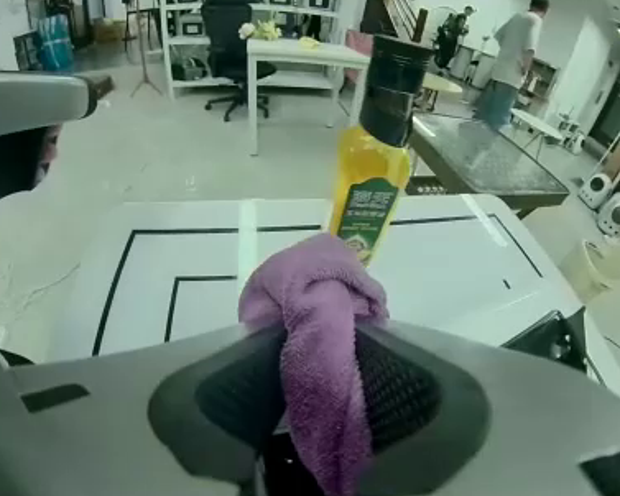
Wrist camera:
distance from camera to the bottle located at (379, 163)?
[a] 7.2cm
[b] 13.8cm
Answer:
[b]
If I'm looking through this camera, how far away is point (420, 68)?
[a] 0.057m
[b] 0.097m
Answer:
[b]
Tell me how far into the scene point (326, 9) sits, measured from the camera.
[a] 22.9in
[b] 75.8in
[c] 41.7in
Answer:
[b]
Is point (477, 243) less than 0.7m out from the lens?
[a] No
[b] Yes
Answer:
[b]
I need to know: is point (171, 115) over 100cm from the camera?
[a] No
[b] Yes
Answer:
[b]
